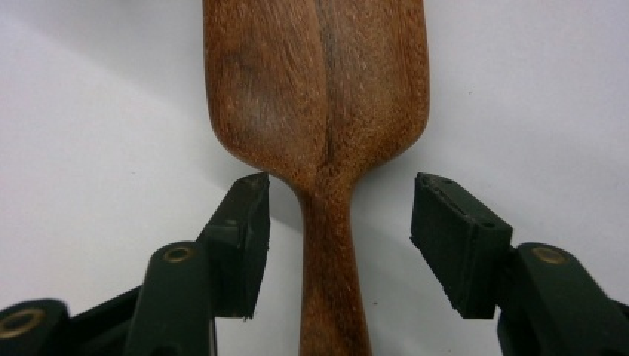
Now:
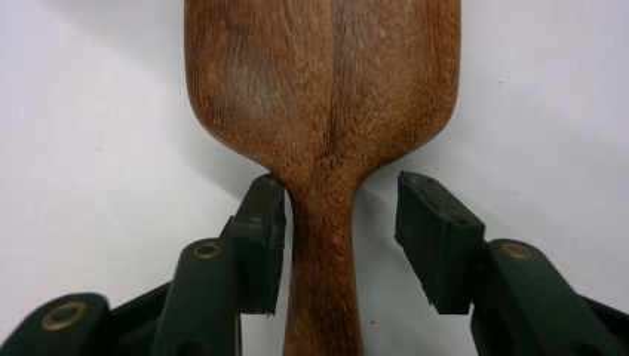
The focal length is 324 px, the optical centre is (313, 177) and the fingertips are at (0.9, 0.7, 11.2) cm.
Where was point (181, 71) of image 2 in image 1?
[203, 103]
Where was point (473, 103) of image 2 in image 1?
[447, 112]
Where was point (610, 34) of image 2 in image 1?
[559, 47]
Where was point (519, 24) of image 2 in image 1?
[482, 42]
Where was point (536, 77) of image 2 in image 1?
[500, 87]
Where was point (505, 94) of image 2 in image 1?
[474, 103]
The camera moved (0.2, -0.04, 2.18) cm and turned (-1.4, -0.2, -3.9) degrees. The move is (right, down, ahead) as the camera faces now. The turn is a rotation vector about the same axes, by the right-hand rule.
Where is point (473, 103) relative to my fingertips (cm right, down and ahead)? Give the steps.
In image 1: (447, 112)
Lens distortion: small
Without the rotation = (447, 112) rotated by (1.4, 0.2, 3.9) degrees = (453, 113)
Shift in x = 453 - 473 = -20 px
Pixels from centre = 453 - 313 = 140 px
Depth = (focal length × move right - pixels from centre × move ahead) / shift = (324 × 0.2 - 140 × 2.18) / (-20) = (64.8 - 305.2) / (-20) = -240.4 / (-20) = 12.0 cm
Right of the camera = (x - centre x) × depth / focal length = (473 - 313) × 12.0 / 324 = 5.9 cm
Down from the camera = (y - centre y) × depth / focal length = (103 - 177) × 12.0 / 324 = -2.7 cm
From the fingertips = (right, down, depth) - fingertips = (5.9, -2.7, 12.0) - (0.9, 0.7, 11.2) = (5.0, -3.4, 0.8) cm
Would the fingertips close on that exact spot? no
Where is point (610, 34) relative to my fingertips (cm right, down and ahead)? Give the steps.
In image 1: (559, 47)
Lens distortion: small
Without the rotation = (559, 47) rotated by (1.4, 0.2, 3.9) degrees = (572, 55)
Shift in x = 572 - 610 = -38 px
Pixels from centre = 572 - 313 = 259 px
Depth = (focal length × move right - pixels from centre × move ahead) / shift = (324 × 0.2 - 259 × 2.18) / (-38) = (64.8 - 564.62) / (-38) = -499.82 / (-38) = 13.2 cm
Right of the camera = (x - centre x) × depth / focal length = (610 - 313) × 13.2 / 324 = 12.1 cm
Down from the camera = (y - centre y) × depth / focal length = (34 - 177) × 13.2 / 324 = -5.8 cm
From the fingertips = (right, down, depth) - fingertips = (12.1, -5.8, 13.2) - (0.9, 0.7, 11.2) = (11.2, -6.5, 2.0) cm
Would the fingertips close on that exact spot? no
